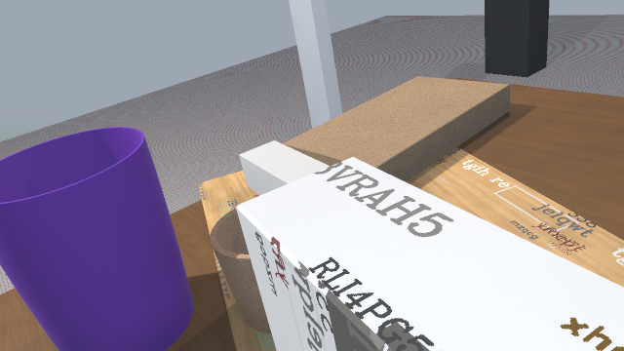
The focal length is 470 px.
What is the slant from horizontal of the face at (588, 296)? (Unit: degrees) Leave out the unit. 0
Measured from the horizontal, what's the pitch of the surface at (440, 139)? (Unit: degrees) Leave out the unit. 90
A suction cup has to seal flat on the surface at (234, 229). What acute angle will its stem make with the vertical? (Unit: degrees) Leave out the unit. 86
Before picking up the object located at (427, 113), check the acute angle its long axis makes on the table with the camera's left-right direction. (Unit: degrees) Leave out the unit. 43
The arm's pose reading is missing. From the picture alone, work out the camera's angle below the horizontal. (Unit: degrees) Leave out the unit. 26
